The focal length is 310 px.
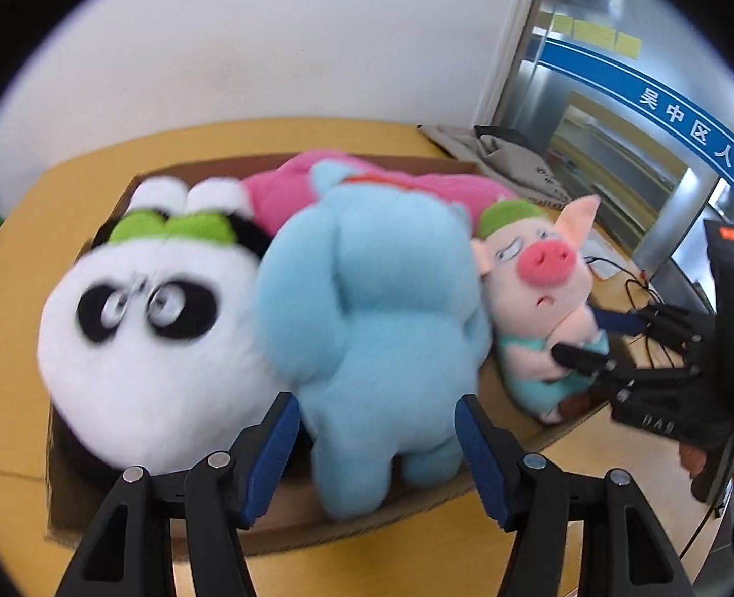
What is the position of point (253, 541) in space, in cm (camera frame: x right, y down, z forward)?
(-6.9, 14.3, 13.5)

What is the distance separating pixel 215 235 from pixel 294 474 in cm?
15.7

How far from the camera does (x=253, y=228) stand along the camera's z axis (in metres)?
0.190

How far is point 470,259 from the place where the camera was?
161 mm

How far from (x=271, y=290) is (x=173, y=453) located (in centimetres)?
8.1

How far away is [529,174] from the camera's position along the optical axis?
595 millimetres

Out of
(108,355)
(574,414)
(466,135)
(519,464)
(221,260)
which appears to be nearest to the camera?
(519,464)

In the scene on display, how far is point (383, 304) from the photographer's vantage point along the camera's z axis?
14.4 cm

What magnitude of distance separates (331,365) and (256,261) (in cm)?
7.3

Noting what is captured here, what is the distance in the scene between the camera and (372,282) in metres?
0.140

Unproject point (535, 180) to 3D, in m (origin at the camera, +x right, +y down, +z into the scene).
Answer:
(0.371, -0.266, 0.587)

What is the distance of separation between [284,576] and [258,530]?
0.119 ft

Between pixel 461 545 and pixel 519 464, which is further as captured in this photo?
pixel 461 545

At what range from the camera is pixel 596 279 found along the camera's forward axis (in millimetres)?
428

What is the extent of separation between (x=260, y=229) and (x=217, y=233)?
3.6 cm

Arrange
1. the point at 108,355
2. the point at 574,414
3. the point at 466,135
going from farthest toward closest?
the point at 466,135 → the point at 574,414 → the point at 108,355

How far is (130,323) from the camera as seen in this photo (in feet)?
0.335

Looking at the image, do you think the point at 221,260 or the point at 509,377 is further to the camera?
the point at 509,377

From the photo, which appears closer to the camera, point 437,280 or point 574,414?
point 437,280

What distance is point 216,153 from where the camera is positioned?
0.493 metres

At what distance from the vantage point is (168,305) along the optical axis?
0.113 meters

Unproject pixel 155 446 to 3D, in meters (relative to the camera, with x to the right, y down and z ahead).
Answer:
(-0.086, 0.058, 0.095)

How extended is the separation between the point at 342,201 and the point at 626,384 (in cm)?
18.5
